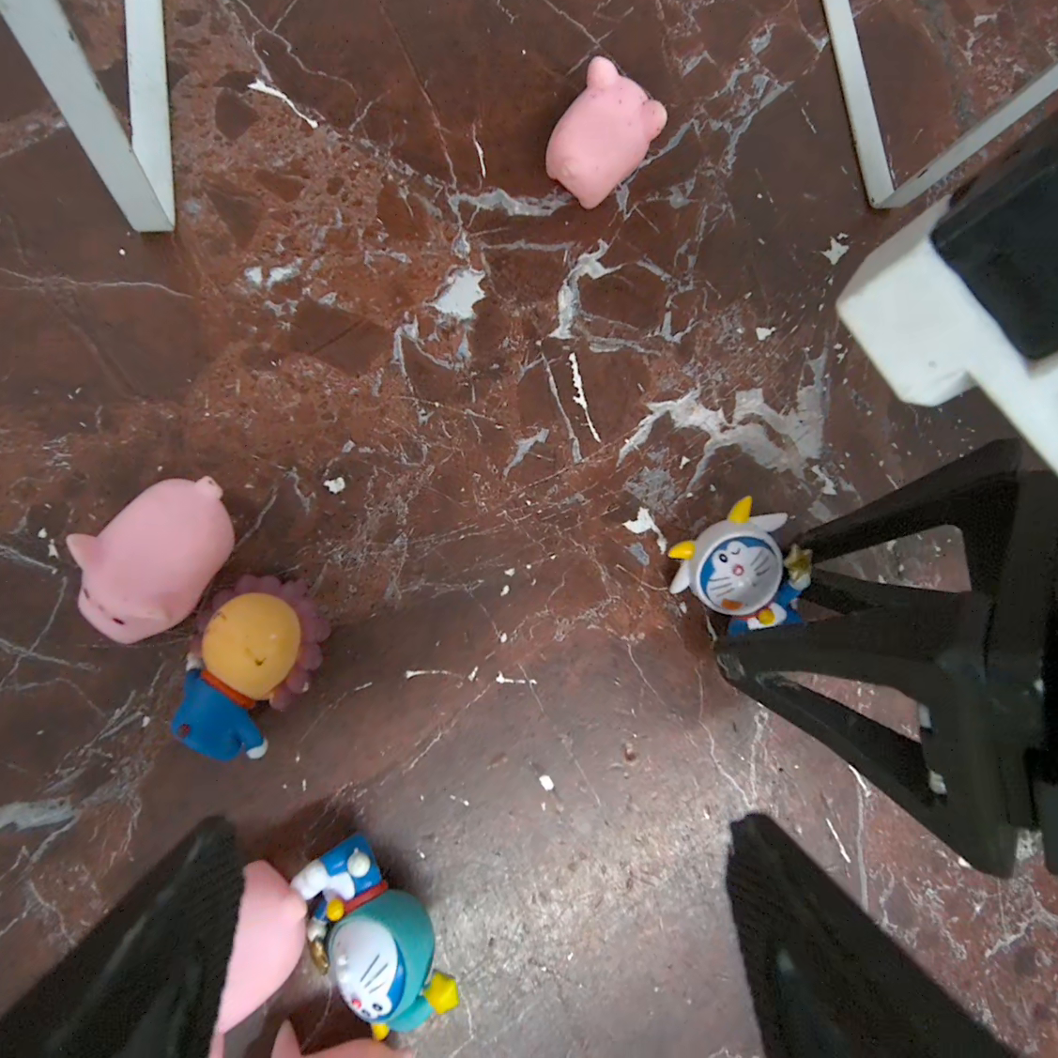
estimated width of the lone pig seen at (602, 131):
4 centimeters.
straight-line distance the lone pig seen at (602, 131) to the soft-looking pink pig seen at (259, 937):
25 centimeters.
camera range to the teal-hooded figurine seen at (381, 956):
16 centimeters.
